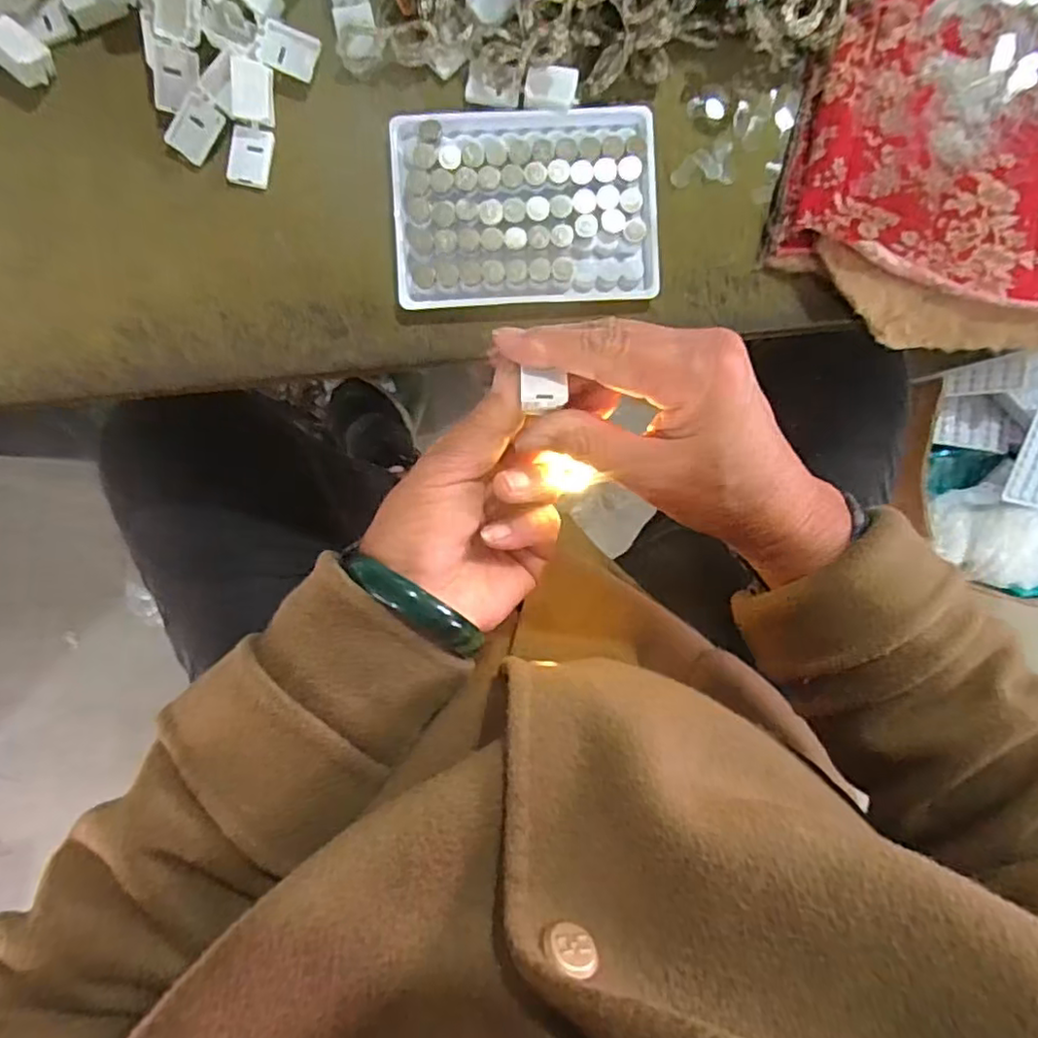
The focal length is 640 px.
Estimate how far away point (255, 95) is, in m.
0.297
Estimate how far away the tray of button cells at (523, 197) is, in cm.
31.4
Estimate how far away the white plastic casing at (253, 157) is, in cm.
31.2
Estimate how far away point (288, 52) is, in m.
0.304
